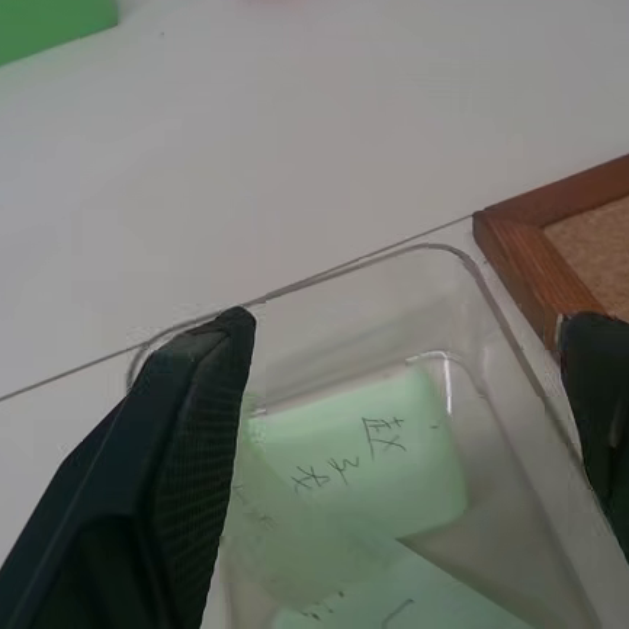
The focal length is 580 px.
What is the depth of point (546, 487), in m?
0.160
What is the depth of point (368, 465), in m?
0.157
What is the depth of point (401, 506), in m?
0.154
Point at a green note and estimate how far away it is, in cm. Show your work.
Pixel: (366, 451)
Endpoints: (292, 490), (452, 437)
Size in the image = sqrt((452 - 292)^2 + (490 - 437)^2) = 169 px
Physical size: about 4.6 cm
Depth = focal length * physical size / size in the image = 580 * 4.6 / 169 = 15.8 cm
